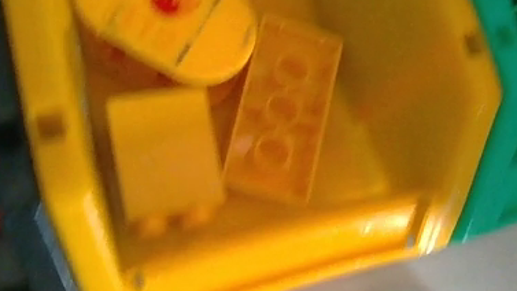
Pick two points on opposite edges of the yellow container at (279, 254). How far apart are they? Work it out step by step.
Physical size ≈ 12.4 cm
Opposite edges: (20, 97), (483, 5)
Size in the image = √((483 − 20)² + (97 − 5)²) = 472 px
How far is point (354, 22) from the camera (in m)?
0.195
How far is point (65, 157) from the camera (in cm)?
11.9
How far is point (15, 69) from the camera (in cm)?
12.2
